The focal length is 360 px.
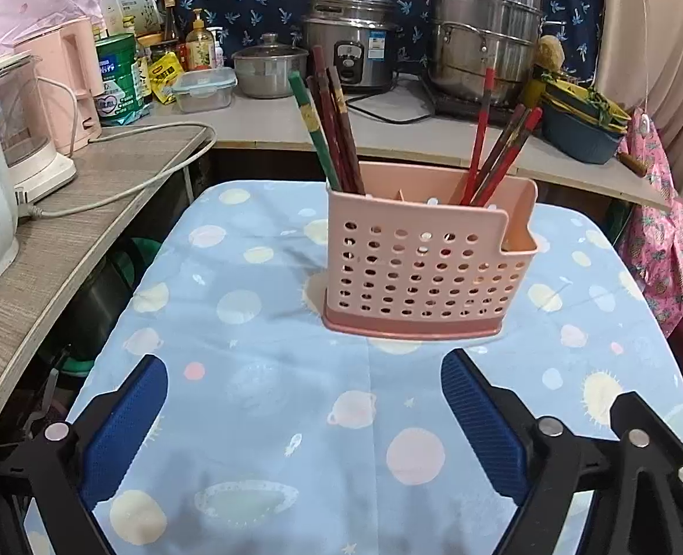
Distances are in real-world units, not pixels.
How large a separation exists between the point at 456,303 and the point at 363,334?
0.091m

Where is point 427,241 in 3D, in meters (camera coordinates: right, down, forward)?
(0.064, -0.026, 0.261)

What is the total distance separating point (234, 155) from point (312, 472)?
55.6 centimetres

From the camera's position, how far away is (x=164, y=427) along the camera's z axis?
0.250 m

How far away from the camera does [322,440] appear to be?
10.24 inches

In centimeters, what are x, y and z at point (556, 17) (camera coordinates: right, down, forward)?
(70.5, -77.3, 73.7)

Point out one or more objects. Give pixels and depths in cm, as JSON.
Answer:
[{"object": "rice cooker", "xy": [352, 49], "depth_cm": 70.7}, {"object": "kettle", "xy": [20, 130], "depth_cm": 40.6}, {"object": "steel steamer pot", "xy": [486, 32], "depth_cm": 57.3}, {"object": "pink perforated utensil holder", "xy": [417, 269], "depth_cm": 28.2}, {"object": "blue spotted tablecloth", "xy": [300, 427], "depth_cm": 26.6}]

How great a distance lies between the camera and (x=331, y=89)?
25.1cm

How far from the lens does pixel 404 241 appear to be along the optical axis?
0.866 ft

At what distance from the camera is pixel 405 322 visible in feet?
1.070

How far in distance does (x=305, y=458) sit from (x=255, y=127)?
1.893ft

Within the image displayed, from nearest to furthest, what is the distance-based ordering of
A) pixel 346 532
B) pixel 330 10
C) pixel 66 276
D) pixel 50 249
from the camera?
pixel 346 532
pixel 66 276
pixel 50 249
pixel 330 10

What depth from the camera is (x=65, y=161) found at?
40.2 cm

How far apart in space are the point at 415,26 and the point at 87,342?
46.29 inches

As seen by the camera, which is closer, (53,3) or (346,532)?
(346,532)

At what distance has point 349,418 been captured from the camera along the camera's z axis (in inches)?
10.82

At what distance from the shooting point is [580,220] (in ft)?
1.701

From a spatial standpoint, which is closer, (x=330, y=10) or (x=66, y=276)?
(x=66, y=276)
